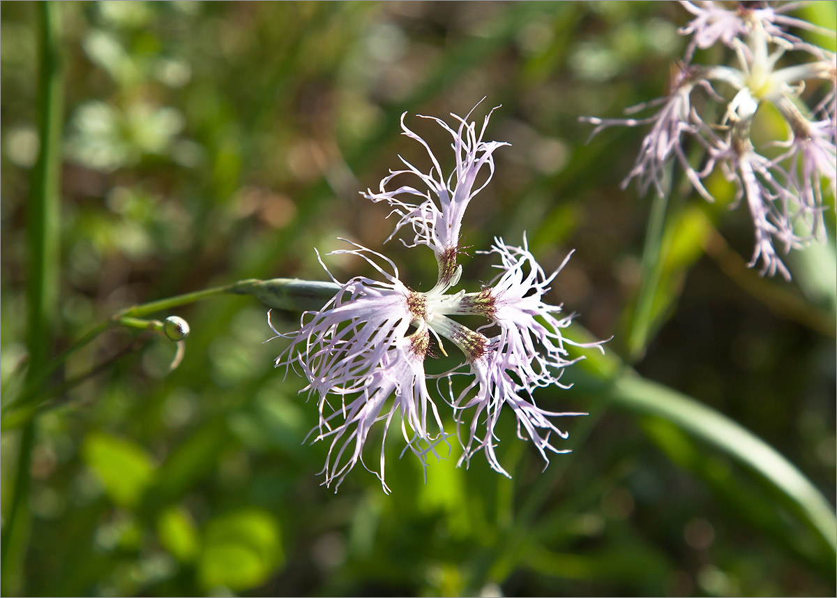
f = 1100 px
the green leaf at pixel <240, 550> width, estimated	1.3 centimetres
